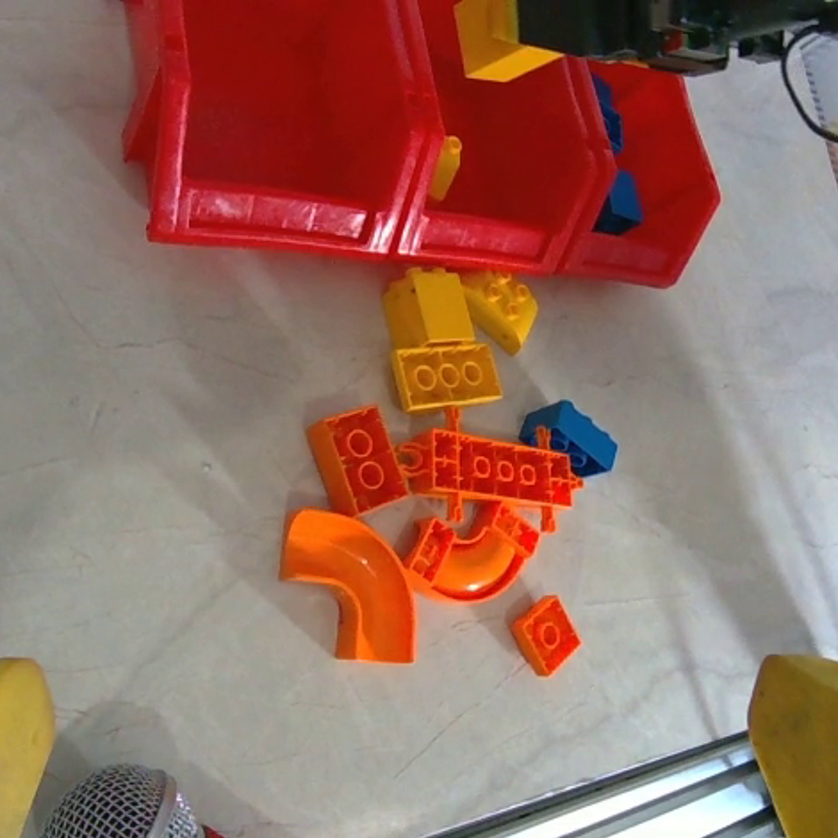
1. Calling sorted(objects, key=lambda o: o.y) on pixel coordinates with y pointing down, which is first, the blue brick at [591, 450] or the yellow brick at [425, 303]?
The yellow brick
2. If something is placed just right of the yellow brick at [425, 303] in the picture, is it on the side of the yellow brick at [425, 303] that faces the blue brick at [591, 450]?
Yes
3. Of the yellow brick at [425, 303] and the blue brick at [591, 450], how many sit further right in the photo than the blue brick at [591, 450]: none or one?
None
